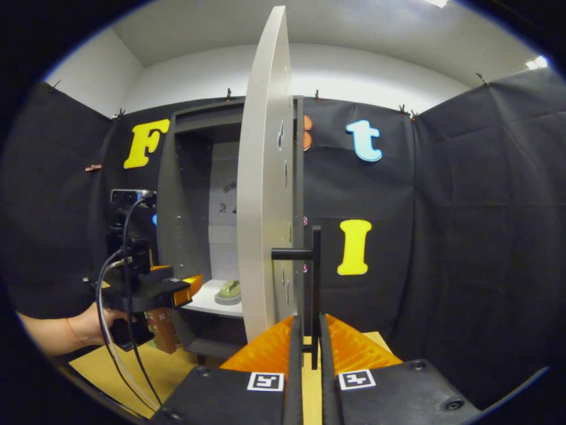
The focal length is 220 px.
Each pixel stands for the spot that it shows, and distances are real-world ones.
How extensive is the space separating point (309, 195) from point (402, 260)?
0.58 meters

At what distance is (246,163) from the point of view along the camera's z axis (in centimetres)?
11.9

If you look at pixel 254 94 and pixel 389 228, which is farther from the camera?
pixel 389 228

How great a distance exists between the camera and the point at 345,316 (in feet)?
2.98

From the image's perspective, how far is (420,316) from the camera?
0.77 m

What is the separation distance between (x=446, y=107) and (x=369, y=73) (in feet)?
1.84

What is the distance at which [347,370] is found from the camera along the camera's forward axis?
60mm

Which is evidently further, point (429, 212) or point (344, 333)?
point (429, 212)

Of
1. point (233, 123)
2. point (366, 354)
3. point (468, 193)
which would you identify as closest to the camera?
point (366, 354)

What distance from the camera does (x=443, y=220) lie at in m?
0.73

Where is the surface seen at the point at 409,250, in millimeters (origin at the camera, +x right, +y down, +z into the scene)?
(620, 212, 887)

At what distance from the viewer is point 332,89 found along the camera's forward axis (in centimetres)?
94.8

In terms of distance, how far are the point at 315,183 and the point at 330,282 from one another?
1.702 ft

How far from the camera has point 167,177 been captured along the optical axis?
36.4 centimetres

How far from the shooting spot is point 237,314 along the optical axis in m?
0.31

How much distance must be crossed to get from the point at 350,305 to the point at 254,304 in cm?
97.7

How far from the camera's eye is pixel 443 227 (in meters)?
0.73

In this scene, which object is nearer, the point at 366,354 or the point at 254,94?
the point at 366,354

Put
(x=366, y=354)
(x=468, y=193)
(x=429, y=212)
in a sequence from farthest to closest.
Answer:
(x=429, y=212) > (x=468, y=193) > (x=366, y=354)

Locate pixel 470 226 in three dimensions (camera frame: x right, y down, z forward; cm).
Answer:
(71.0, 5.3, 57.0)

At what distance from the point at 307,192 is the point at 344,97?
638 millimetres

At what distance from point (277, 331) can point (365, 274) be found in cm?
91.9

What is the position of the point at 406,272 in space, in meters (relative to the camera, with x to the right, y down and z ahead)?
(0.615, 0.338, 0.889)
